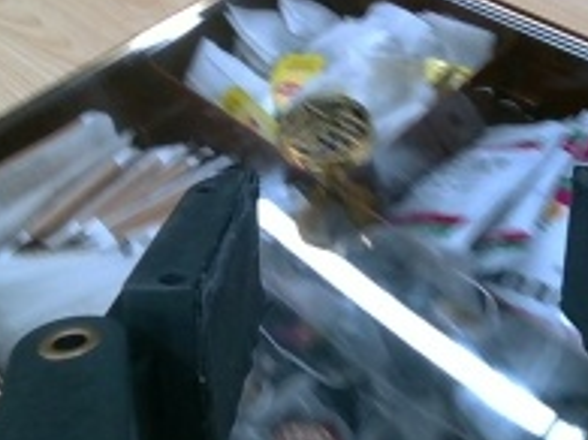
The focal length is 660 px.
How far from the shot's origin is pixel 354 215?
0.238 metres

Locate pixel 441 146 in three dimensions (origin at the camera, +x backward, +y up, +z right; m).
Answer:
(-0.287, 0.033, 0.066)

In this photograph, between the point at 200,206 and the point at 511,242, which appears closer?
the point at 200,206

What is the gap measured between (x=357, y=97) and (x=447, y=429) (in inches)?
5.84

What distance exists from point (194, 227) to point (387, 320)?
0.136 m

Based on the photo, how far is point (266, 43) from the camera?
313 millimetres

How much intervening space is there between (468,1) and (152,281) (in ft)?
0.887

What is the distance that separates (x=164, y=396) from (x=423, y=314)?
0.144 metres

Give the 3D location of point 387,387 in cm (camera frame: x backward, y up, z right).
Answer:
(-20.1, -5.0, 2.9)

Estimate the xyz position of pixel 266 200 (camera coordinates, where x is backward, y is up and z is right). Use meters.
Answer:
(-0.243, 0.008, -0.009)

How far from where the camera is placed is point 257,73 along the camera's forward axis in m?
0.309

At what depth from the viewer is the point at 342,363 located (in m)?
0.215

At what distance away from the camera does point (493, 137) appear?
0.294 meters

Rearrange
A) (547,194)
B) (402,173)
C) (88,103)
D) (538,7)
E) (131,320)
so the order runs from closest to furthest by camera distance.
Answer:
(131,320), (547,194), (402,173), (88,103), (538,7)

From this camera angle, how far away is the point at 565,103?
28.9 centimetres

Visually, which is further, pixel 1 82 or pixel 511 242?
pixel 1 82

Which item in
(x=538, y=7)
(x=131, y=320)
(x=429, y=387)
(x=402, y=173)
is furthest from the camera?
(x=538, y=7)

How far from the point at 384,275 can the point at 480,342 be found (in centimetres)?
3.7

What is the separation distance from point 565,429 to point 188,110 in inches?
7.89

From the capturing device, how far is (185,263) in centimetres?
7.5

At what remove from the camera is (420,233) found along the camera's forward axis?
0.222 m

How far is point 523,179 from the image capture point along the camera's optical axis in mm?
240

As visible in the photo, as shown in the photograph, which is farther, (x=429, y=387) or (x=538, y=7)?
(x=538, y=7)
